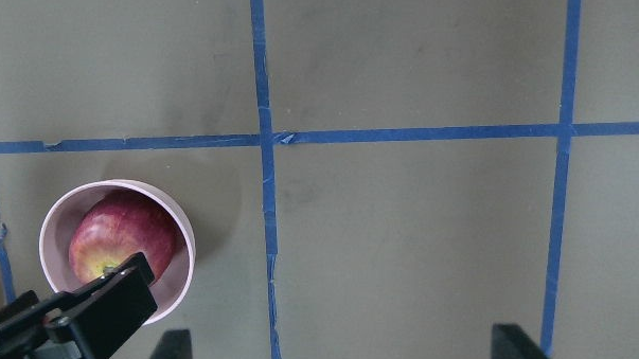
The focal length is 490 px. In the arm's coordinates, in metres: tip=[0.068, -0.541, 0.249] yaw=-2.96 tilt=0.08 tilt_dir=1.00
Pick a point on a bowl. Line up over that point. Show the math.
Bowl: pixel (169, 289)
Going straight down, the gripper lands at: (335, 183)
Gap right in the picture: about -0.135 m
Gap up in the picture: about -0.080 m
Picture right, in the arm's axes = (cos(yaw), sin(yaw)) = (cos(-2.96), sin(-2.96)) = (-0.984, -0.181)
Picture up, in the arm's axes = (-sin(yaw), cos(yaw)) = (0.181, -0.984)
Move = gap right * picture right + gap up * picture up = -0.135 * (-0.984, -0.181) + (-0.080) * (0.181, -0.984) = (0.118, 0.103) m
New position = tip + move = (0.068, -0.541) + (0.118, 0.103) = (0.186, -0.438) m
Length of the move = sqrt(0.118^2 + 0.103^2) = 0.157 m
Lined up already (within 0.02 m)? 0.157 >= 0.02, so no
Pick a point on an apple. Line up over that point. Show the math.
Apple: pixel (126, 223)
Going straight down, the gripper lands at: (335, 183)
Gap right in the picture: about -0.151 m
Gap up in the picture: about -0.016 m
Picture right, in the arm's axes = (cos(yaw), sin(yaw)) = (cos(-2.96), sin(-2.96)) = (-0.984, -0.181)
Picture up, in the arm's axes = (-sin(yaw), cos(yaw)) = (0.181, -0.984)
Move = gap right * picture right + gap up * picture up = -0.151 * (-0.984, -0.181) + (-0.016) * (0.181, -0.984) = (0.146, 0.043) m
New position = tip + move = (0.068, -0.541) + (0.146, 0.043) = (0.214, -0.498) m
Length of the move = sqrt(0.146^2 + 0.043^2) = 0.152 m
Lined up already (within 0.02 m)? 0.152 >= 0.02, so no
